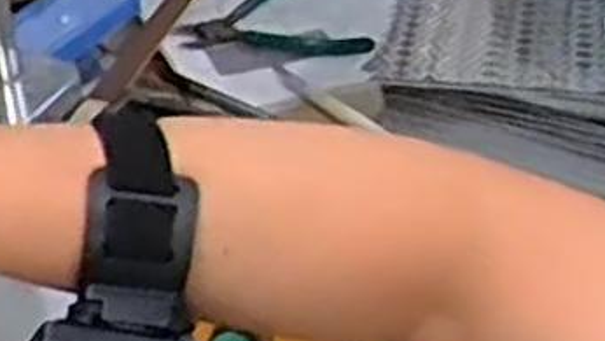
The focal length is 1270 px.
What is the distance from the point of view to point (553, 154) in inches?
28.41

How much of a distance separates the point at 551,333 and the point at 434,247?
4.7 cm

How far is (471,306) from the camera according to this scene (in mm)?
427

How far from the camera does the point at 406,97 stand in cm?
73.6

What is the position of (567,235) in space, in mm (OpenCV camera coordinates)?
(85, 21, 422)

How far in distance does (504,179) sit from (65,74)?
31.8 centimetres

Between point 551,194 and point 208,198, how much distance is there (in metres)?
0.114

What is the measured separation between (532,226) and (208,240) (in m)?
0.106

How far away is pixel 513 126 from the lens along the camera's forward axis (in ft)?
2.380

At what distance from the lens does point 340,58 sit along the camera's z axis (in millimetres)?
819

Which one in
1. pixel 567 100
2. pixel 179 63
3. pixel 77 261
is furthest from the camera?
pixel 179 63

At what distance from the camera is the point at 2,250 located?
40.6cm

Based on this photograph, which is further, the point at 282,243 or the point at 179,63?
the point at 179,63

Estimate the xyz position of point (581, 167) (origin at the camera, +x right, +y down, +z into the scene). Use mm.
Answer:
(151, -2, 713)

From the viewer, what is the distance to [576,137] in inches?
27.91

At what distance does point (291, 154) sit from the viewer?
0.425m

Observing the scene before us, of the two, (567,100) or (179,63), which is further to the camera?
(179,63)

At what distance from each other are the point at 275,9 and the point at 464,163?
45.3 centimetres

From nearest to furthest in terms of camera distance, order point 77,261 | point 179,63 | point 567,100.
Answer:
point 77,261 → point 567,100 → point 179,63

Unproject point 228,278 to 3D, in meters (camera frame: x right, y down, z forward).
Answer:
(-0.025, 0.036, 0.424)

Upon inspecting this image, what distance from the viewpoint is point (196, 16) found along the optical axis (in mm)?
861

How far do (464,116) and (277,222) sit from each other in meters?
0.337

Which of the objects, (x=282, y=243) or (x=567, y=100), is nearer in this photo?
(x=282, y=243)
